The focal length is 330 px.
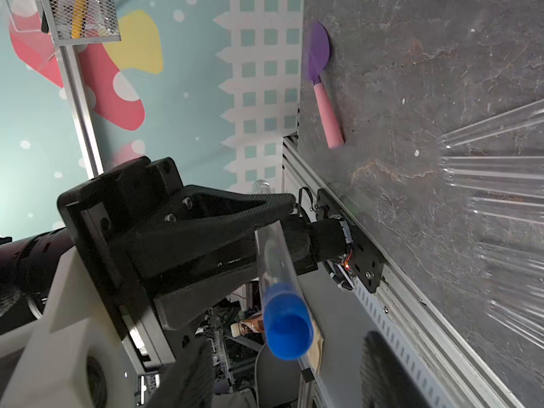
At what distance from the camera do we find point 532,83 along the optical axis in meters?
0.241

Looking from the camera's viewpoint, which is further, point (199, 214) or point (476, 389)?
point (476, 389)

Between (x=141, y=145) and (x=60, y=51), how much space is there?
20.7cm

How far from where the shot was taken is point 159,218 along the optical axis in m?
0.173

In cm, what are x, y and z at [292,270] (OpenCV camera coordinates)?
(0.8, 2.2, 12.4)

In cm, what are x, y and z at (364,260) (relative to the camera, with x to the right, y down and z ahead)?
(14.4, 7.9, 51.4)

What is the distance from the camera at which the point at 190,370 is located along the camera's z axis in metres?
0.087

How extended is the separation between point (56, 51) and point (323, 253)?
53.9cm

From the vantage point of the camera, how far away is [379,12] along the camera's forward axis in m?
0.390

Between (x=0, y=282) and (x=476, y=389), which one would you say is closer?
(x=0, y=282)

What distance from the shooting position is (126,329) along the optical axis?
0.178 meters

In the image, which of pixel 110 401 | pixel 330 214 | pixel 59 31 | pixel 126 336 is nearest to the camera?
pixel 110 401

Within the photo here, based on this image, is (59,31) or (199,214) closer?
(199,214)

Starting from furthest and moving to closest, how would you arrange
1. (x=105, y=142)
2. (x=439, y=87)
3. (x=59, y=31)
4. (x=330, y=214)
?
1. (x=105, y=142)
2. (x=330, y=214)
3. (x=59, y=31)
4. (x=439, y=87)

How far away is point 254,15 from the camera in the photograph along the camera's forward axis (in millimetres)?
637

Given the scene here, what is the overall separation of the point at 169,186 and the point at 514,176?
0.275 metres

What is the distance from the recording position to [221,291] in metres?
0.168

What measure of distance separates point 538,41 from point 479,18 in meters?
0.057

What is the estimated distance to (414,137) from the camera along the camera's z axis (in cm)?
37.4

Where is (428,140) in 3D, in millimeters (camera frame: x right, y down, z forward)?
(173, -67, 355)

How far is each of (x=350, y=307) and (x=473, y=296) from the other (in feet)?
0.951

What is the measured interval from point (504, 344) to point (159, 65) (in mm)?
652

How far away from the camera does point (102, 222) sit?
0.171 m
